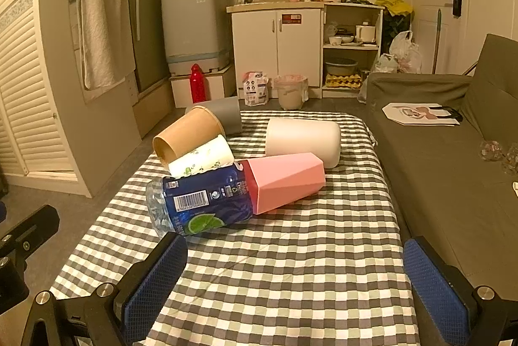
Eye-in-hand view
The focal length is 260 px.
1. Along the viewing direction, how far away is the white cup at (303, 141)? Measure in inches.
13.6 inches
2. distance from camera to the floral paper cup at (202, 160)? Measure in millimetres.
301 millimetres
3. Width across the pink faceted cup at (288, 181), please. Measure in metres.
0.055 metres
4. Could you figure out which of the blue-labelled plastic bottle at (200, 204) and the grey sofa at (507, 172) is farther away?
the grey sofa
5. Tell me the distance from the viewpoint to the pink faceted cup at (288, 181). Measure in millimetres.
282 millimetres
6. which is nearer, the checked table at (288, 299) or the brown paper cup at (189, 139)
the checked table
